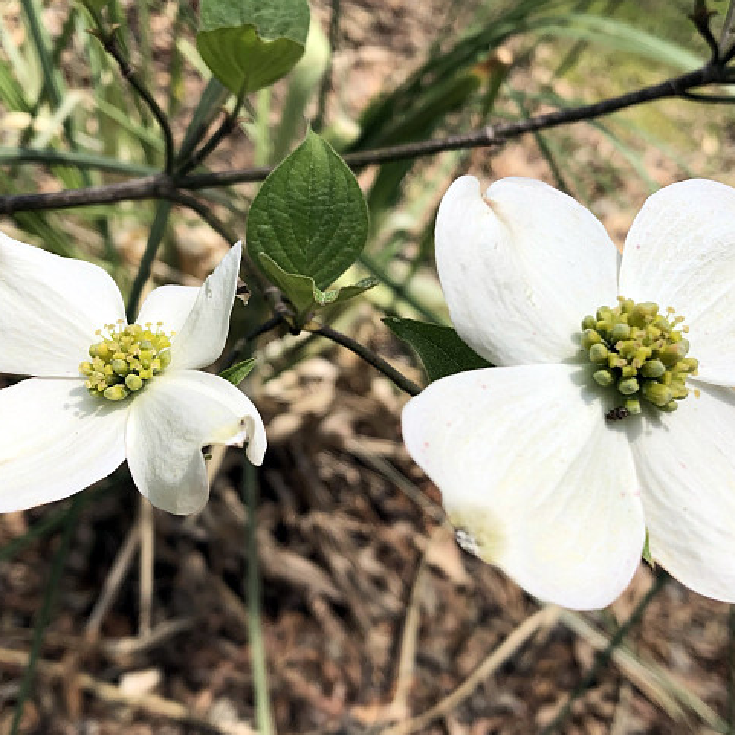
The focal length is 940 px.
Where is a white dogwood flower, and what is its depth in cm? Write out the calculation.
Position in the image: (618, 395)
Edges: (517, 181), (722, 599)
Span in pixels = √((722 - 517)² + (599 - 181)²) = 466 px
Actual span ≈ 8.1 cm
Depth = focal length × actual span / span in pixels = 940 × 8.1 / 466 = 16.3 cm
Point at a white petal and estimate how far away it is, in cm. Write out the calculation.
Position in the image: (532, 477)
Edges: (450, 379), (624, 587)
Span in pixels = √((624 - 450)² + (587 - 379)²) = 271 px
Actual span ≈ 4.4 cm
Depth = focal length × actual span / span in pixels = 940 × 4.4 / 271 = 15.3 cm
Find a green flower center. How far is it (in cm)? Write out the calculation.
Position in the image: (639, 355)
Edges: (605, 307), (674, 408)
Span in pixels = √((674 - 605)² + (408 - 307)²) = 122 px
Actual span ≈ 2.1 cm
Depth = focal length × actual span / span in pixels = 940 × 2.1 / 122 = 16.2 cm
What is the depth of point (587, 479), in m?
0.158
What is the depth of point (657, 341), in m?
0.165
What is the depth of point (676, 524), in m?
0.159
